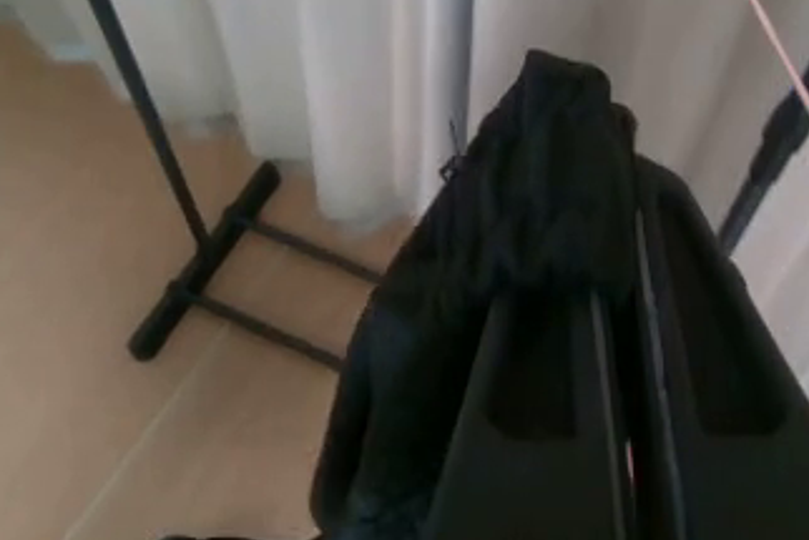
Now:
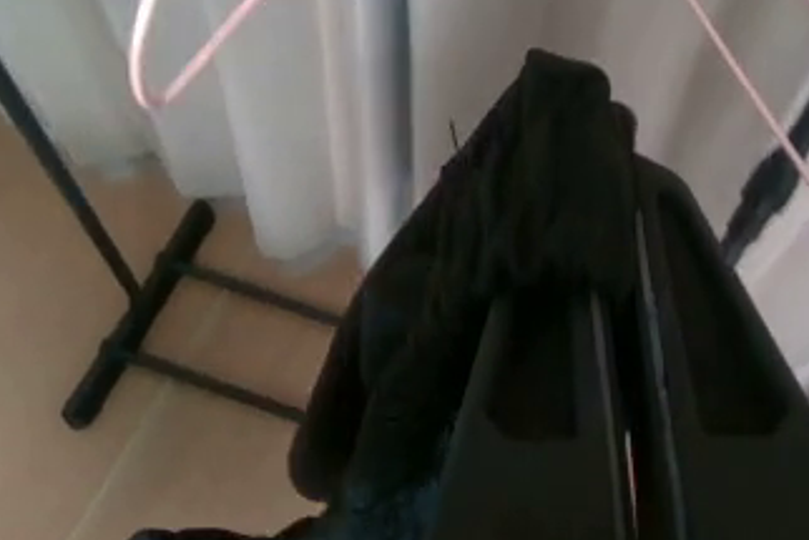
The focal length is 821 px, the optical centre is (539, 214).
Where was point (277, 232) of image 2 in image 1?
[338, 193]
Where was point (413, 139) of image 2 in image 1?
[468, 110]
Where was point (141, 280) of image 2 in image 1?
[210, 228]
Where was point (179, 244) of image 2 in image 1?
[246, 201]
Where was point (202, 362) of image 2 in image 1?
[258, 311]
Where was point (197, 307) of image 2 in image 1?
[257, 260]
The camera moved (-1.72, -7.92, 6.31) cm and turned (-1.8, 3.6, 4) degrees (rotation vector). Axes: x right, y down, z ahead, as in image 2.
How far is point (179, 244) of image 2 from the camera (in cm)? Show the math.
Match in image 1: (246, 201)
Lens distortion: small
Without the rotation = (246, 201) rotated by (1.8, -3.6, -4) degrees = (185, 197)
Parallax in y = 197 - 244 = -47 px
Pixels from centre = 197 - 214 = -17 px
Depth = (focal length * move down - pixels from centre * move ahead) / parallax = (821 * (-7.92) - (-17) * 6.31) / (-47) = (-6502.32 - (-107.27)) / (-47) = -6395.05 / (-47) = 136.1 cm
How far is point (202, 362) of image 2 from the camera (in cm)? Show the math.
Match in image 1: (258, 311)
Lens distortion: small
Without the rotation = (258, 311) rotated by (1.8, -3.6, -4) degrees = (207, 308)
Parallax in y = 308 - 362 = -54 px
Pixels from centre = 308 - 214 = 94 px
Depth = (focal length * move down - pixels from centre * move ahead) / parallax = (821 * (-7.92) - 94 * 6.31) / (-54) = (-6502.32 - 593.14) / (-54) = -7095.46 / (-54) = 131.4 cm
